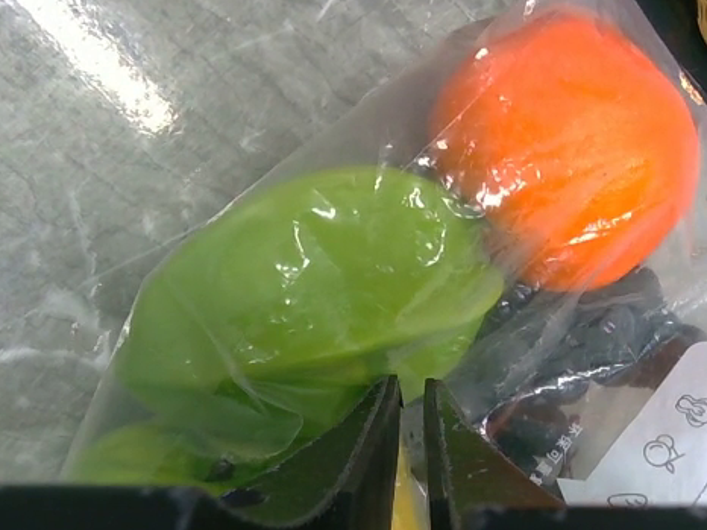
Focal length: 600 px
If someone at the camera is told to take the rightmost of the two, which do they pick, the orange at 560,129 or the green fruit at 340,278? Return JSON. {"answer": "the orange"}
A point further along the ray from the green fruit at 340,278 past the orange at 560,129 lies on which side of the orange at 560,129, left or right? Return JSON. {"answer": "right"}
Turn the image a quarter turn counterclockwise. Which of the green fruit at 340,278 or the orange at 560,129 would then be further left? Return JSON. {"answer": "the orange"}
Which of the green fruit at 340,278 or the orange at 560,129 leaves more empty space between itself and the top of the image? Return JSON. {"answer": "the green fruit"}
